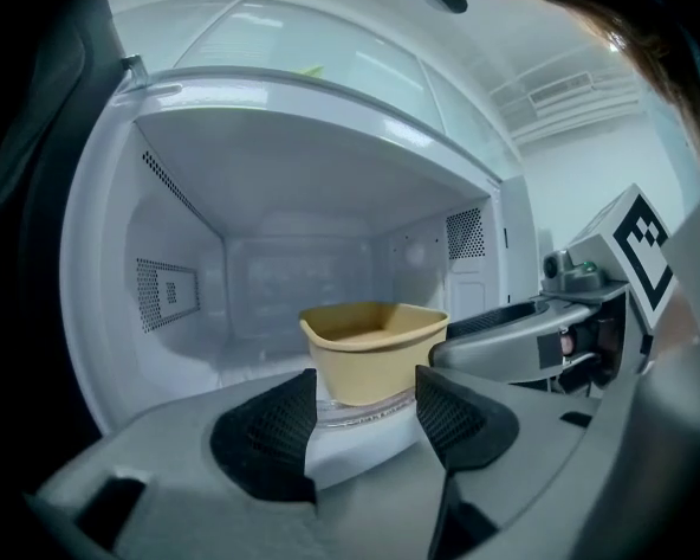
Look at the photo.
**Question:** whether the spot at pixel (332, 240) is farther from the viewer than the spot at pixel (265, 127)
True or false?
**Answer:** True.

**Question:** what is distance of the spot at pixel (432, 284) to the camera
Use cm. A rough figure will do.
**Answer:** Approx. 23 cm.

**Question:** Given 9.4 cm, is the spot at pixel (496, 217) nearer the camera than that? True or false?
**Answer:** False.

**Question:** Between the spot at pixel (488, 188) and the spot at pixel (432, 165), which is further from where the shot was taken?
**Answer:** The spot at pixel (488, 188).

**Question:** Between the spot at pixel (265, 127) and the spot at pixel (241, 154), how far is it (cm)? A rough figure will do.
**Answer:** Approx. 3 cm.

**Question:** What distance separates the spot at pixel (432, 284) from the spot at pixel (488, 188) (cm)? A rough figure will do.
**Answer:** Approx. 14 cm.

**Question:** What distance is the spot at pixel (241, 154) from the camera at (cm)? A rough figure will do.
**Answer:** Approx. 9 cm.

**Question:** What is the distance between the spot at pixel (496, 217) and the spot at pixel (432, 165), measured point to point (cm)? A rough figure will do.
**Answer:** Approx. 11 cm.

